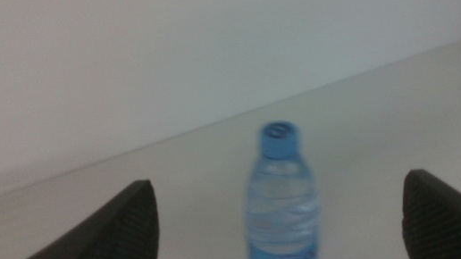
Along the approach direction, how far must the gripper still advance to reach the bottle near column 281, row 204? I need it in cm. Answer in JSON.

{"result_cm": 17.3}

